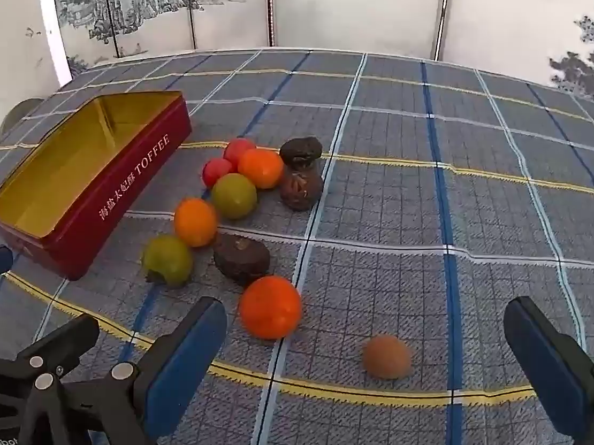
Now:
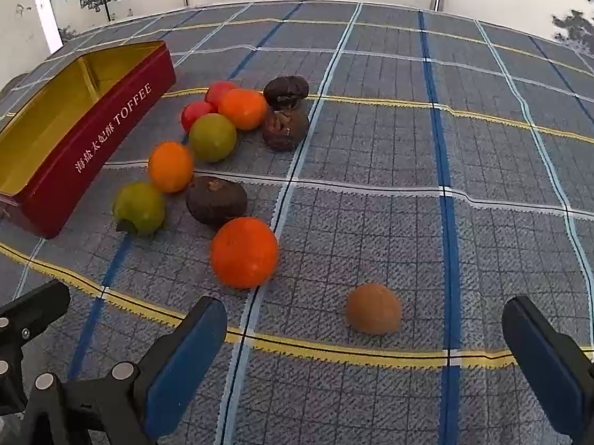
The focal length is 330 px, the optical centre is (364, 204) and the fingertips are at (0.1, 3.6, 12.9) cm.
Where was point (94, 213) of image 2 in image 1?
[120, 260]
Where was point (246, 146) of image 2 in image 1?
[265, 204]
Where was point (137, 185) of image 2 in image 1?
[164, 239]
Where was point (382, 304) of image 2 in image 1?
[394, 352]
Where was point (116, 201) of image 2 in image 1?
[145, 253]
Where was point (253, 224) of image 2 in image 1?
[278, 281]
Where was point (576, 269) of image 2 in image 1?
[567, 314]
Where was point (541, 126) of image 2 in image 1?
[537, 179]
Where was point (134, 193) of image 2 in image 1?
[162, 246]
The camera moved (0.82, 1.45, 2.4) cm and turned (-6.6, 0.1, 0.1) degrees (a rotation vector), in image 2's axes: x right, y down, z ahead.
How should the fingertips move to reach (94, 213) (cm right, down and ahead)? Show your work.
Same point in image 1: (120, 260)
Lens distortion: too large to triangulate
Estimated depth: about 18.8 cm
Right of the camera: about -20.5 cm
Down from the camera: about 0.7 cm
From the fingertips = (right, down, depth) - fingertips = (-20.5, 0.7, 18.8) - (0.1, 3.6, 12.9) = (-20.6, -2.9, 5.9) cm
Would the fingertips close on that exact spot? no
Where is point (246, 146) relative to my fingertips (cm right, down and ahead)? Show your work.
Same point in image 1: (265, 204)
Lens distortion: too large to triangulate
Estimated depth: about 24.2 cm
Right of the camera: about -9.2 cm
Down from the camera: about -4.5 cm
From the fingertips = (right, down, depth) - fingertips = (-9.2, -4.5, 24.2) - (0.1, 3.6, 12.9) = (-9.3, -8.1, 11.3) cm
Would the fingertips close on that exact spot? no
